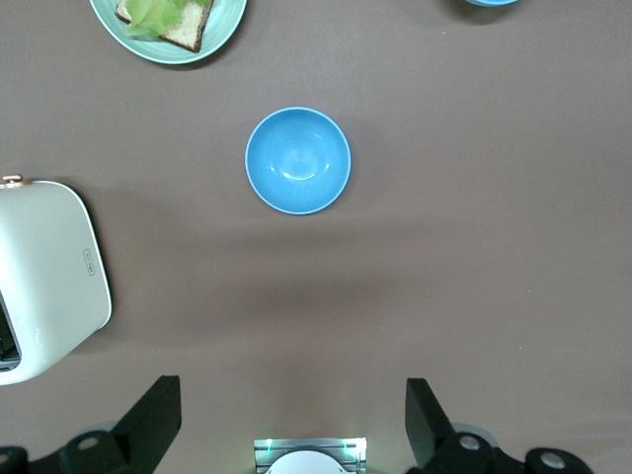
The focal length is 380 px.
the blue bowl at (297, 150) separation from fingertips:
41 centimeters
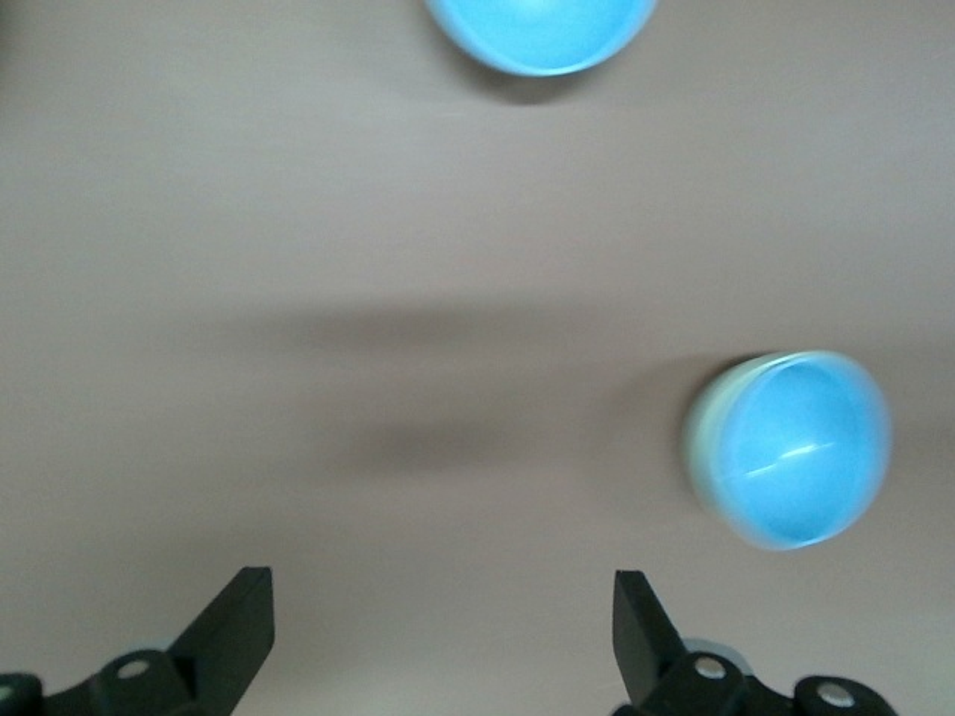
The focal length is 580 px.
the blue bowl at (534, 38) separation from fingertips:
33 centimeters
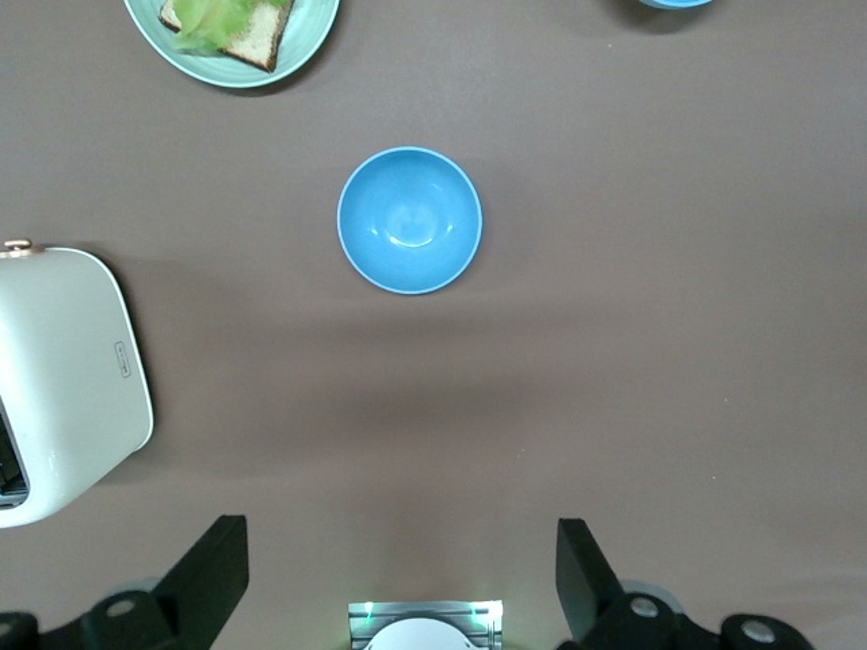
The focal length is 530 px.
the blue bowl at (408, 209) separation from fingertips:
40 centimeters
